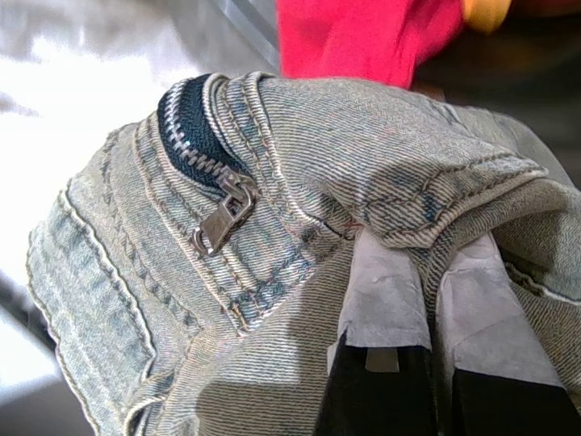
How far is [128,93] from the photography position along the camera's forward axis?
87.9cm

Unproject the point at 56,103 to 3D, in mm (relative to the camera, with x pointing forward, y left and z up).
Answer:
(884, 362, 178)

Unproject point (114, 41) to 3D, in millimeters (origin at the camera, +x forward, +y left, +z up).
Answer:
(907, 283, 287)

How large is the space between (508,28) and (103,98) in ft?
2.23

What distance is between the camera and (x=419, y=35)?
38.5 centimetres

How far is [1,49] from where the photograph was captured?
36.29 inches

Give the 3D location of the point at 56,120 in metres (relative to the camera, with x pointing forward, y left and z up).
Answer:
(0.876, 0.359, 0.150)

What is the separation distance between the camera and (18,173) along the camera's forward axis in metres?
0.86

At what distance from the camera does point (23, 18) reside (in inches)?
36.78

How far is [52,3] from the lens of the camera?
36.93 inches

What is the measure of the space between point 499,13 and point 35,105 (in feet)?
2.46

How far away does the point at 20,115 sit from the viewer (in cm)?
88.4

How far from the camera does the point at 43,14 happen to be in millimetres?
934

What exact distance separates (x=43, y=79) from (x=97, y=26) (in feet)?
0.40

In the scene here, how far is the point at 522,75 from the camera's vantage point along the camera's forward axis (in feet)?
1.05

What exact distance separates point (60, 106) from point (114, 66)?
10.3 centimetres
